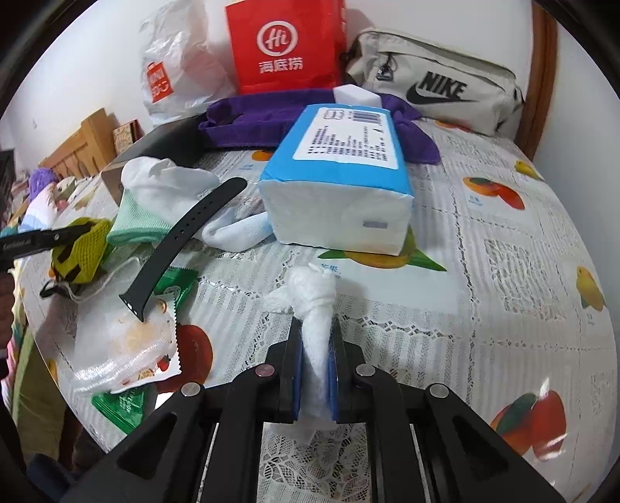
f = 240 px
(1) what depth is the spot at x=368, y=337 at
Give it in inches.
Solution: ~4.9in
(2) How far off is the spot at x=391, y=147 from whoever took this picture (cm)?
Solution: ~14.3cm
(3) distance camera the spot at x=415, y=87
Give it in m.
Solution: ~0.317m
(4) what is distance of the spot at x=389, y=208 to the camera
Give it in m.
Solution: ~0.126m
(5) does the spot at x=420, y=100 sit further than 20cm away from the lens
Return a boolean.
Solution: true
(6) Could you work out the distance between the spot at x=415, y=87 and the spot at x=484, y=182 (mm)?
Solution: ~247mm
